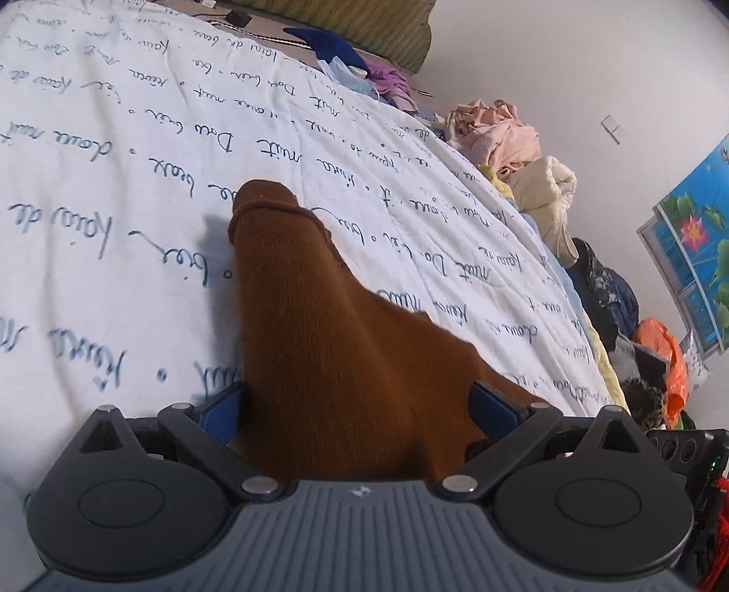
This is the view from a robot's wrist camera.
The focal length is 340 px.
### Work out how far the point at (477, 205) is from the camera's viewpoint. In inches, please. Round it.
About 19in.

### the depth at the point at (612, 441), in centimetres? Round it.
About 7cm.

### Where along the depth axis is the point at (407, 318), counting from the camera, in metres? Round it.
About 0.20m.

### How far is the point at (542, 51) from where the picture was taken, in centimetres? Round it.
About 140cm.

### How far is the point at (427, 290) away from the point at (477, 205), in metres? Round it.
About 0.26m.

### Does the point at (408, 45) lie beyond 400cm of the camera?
No.

